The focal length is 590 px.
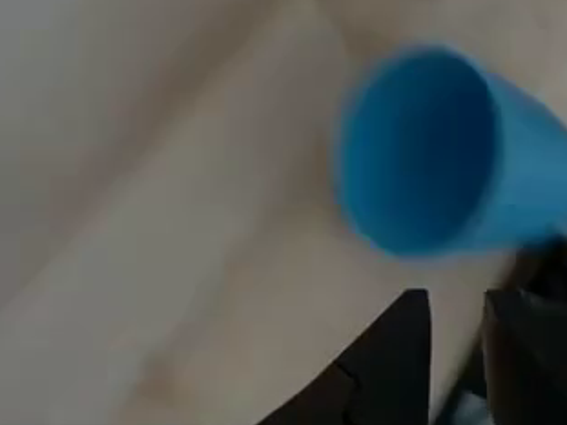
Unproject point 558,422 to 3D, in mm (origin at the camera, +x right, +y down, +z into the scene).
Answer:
(31, 24, 61)

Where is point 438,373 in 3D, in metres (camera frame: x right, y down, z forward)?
(0.080, 0.084, 0.297)

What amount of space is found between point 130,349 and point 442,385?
0.168 metres

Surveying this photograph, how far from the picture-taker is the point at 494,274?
313 mm

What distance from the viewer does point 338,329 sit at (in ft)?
0.836

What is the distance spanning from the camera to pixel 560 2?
319mm

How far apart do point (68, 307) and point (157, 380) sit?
0.040 meters

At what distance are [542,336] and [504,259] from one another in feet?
0.835

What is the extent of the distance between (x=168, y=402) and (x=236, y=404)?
0.028m

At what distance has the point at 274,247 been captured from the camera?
23.2 centimetres

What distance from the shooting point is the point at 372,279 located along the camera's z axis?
26.2 cm

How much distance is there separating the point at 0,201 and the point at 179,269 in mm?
57

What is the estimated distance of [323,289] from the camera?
247mm

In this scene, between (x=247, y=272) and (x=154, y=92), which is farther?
(x=247, y=272)

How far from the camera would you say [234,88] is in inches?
8.44

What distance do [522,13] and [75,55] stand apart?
0.746 ft

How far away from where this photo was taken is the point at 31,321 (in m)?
0.189

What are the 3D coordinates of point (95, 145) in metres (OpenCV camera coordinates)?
(-0.055, -0.020, 0.192)

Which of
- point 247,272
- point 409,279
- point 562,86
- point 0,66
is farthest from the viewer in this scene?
point 562,86

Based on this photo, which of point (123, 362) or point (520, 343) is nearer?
point (520, 343)

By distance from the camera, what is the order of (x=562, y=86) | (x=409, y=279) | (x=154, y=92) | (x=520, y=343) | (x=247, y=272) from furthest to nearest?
(x=562, y=86) → (x=409, y=279) → (x=247, y=272) → (x=154, y=92) → (x=520, y=343)

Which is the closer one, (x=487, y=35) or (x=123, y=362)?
(x=123, y=362)

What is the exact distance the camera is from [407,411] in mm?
62
